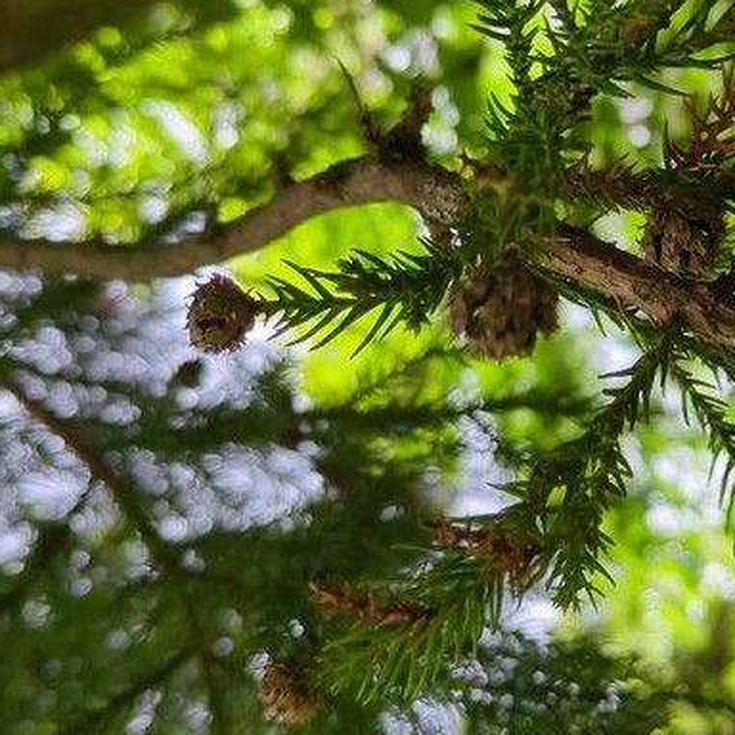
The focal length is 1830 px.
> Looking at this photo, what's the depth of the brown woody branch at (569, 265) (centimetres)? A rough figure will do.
31 cm, roughly.
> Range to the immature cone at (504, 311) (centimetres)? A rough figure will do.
30 cm or so.
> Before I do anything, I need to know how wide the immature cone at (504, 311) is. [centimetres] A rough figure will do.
Roughly 2 cm.
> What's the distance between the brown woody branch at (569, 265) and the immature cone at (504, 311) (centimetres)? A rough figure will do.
Just about 2 cm.
